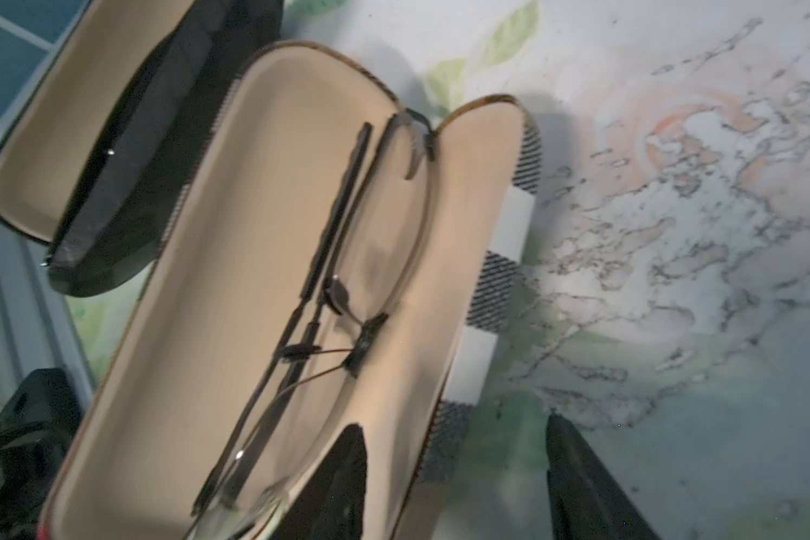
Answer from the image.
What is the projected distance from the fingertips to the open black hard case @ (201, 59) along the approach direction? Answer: About 0.081 m along the axis.
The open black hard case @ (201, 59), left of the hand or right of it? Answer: I'm going with left.
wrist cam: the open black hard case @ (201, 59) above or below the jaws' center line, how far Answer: Moving 0.078 m up aligns it.
